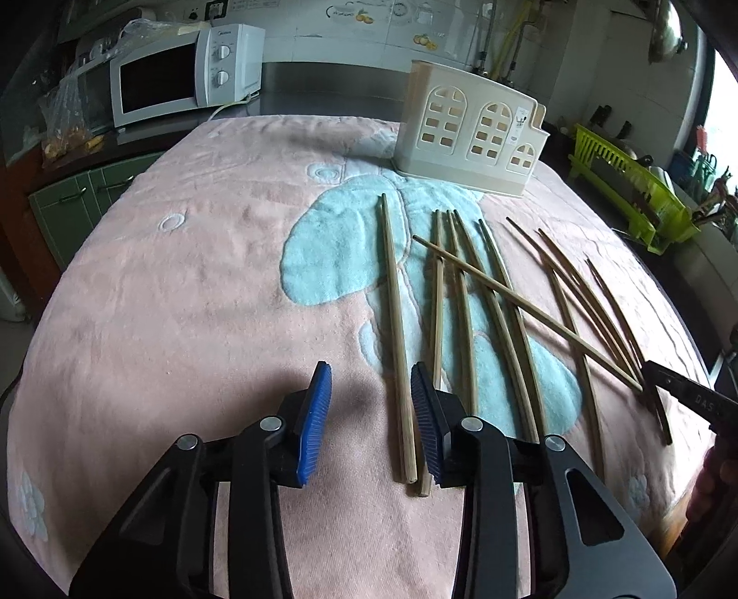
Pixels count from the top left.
Q1. How far into the scene is pixel <505, 273>, counting from the camera? Reply in plain English.
A1. 8.4 in.

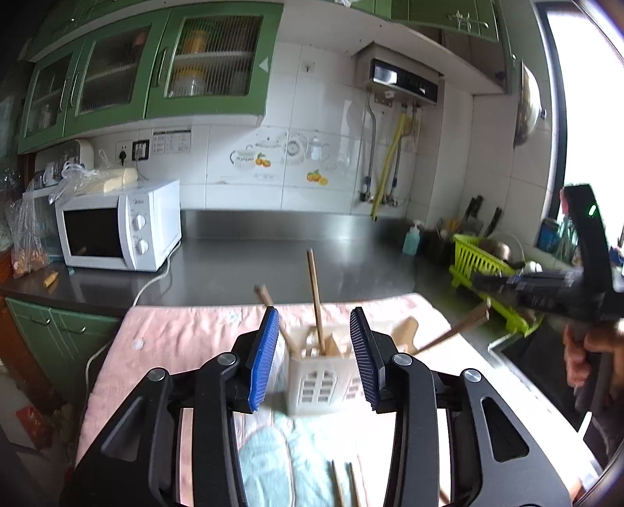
Q2. How far into the scene is pixel <455, 373>, counting from the camera? Reply in plain English.
A2. 15.2 in.

